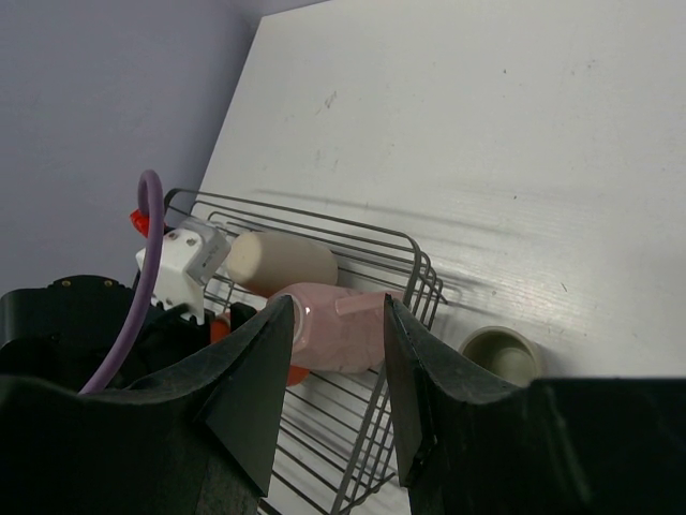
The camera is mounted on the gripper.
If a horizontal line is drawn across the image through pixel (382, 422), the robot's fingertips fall above it.
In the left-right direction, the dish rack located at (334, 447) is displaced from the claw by 13 mm to the left.
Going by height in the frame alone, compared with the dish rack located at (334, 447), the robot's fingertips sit higher.
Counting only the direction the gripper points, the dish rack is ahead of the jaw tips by 48 mm.
